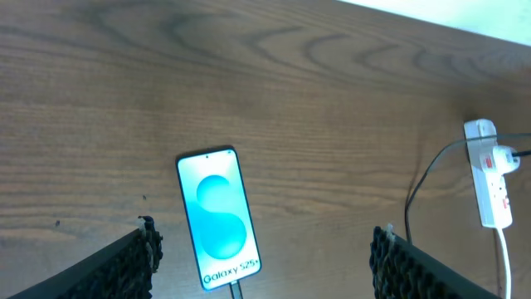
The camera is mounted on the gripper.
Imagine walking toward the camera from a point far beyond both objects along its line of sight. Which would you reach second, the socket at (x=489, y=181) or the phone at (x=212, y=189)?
the phone

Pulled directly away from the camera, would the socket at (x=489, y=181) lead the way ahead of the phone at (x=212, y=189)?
yes

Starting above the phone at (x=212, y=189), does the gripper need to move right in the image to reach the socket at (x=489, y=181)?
yes

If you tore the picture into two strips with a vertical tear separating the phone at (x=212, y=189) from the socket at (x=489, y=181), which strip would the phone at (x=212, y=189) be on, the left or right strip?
left

